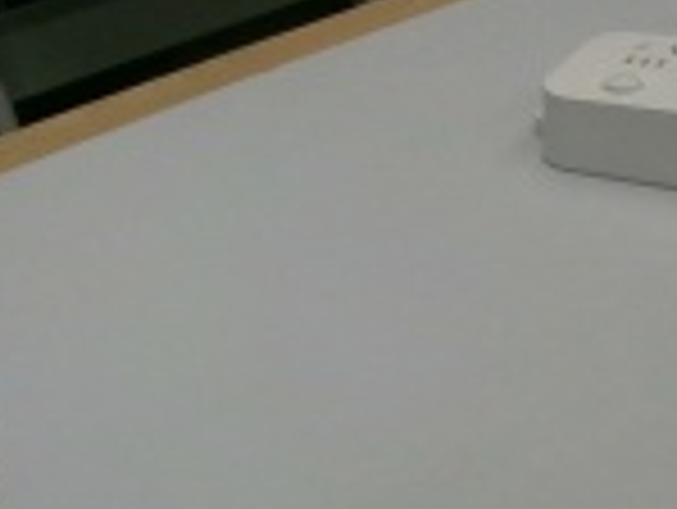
Query: Give the 3D distance separating pixel (570, 279) and pixel (311, 138). No need to be exact.
Result: about 17cm
Query: i need the depth for pixel (570, 279)
No need to be exact.
Result: about 34cm
Query: For this image, determine the depth of pixel (588, 234). No need to be exact.
Result: about 36cm
Query: How far apart, point to point, are pixel (388, 506) and pixel (374, 261)? No need to be exact.
Result: about 13cm
Query: What's the camera depth reading for pixel (170, 361)? No need to be exact.
Result: about 34cm
